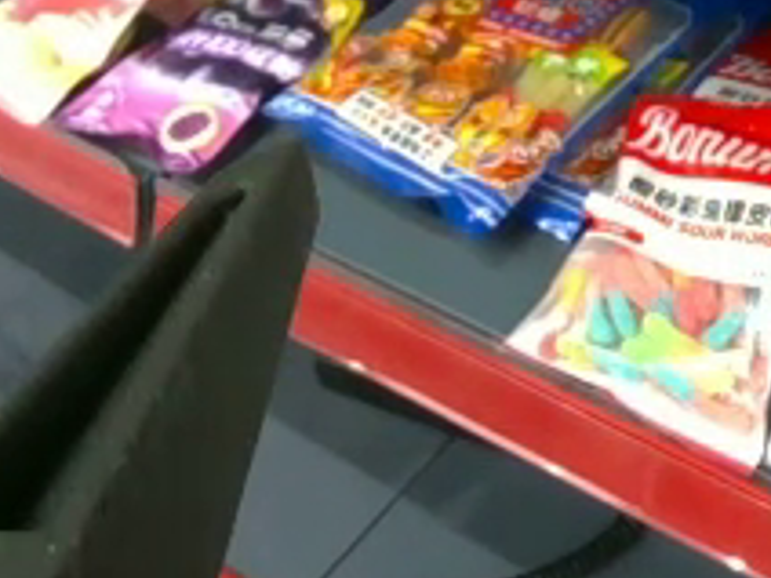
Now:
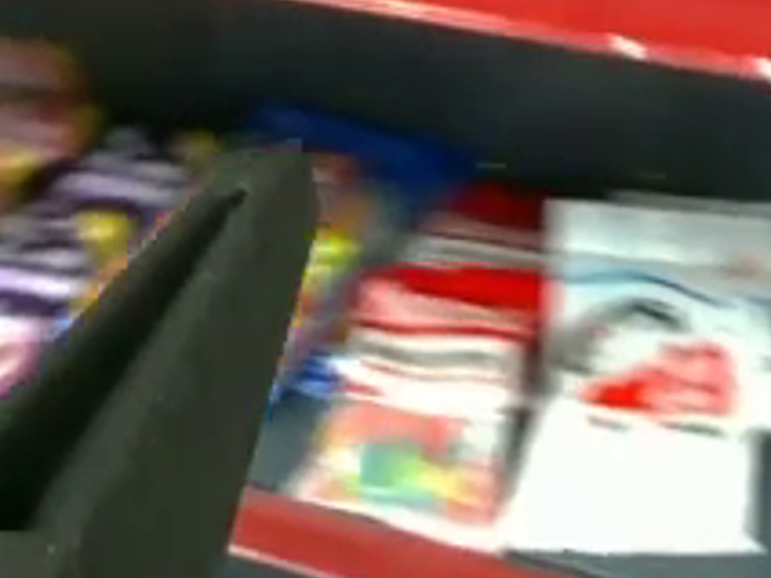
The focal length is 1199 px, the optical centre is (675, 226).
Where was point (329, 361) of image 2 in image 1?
[576, 195]
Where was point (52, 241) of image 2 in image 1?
[287, 17]
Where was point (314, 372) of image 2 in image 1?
[555, 206]
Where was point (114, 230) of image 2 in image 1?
[352, 13]
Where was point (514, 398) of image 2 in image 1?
out of view
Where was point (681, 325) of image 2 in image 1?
out of view
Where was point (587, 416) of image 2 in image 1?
out of view
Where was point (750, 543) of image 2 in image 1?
out of view
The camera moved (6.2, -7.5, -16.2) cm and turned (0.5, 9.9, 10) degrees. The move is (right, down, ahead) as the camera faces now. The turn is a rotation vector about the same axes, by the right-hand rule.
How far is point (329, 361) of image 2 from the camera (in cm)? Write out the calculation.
Match in image 1: (576, 195)
Lens distortion: small
With the camera's turn undone = (576, 195) rotated by (-0.5, -9.9, -10) degrees = (360, 241)
Disparity in y = 241 - 361 = -120 px
Pixels from centre = 241 - 226 = 15 px
Depth = (focal length · move down - pixels from centre · move ahead) / disparity = (1199 · (-7.5) - 15 · (-16.2)) / (-120) = (-8992.5 - (-243)) / (-120) = -8749.5 / (-120) = 72.9 cm
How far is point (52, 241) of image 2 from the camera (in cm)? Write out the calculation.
Match in image 1: (287, 17)
Lens distortion: small
With the camera's turn undone = (287, 17) rotated by (-0.5, -9.9, -10) degrees = (11, 107)
Disparity in y = 107 - 241 = -134 px
Pixels from centre = 107 - 226 = -119 px
Depth = (focal length · move down - pixels from centre · move ahead) / disparity = (1199 · (-7.5) - (-119) · (-16.2)) / (-134) = (-8992.5 - 1927.8) / (-134) = -10920.3 / (-134) = 81.5 cm
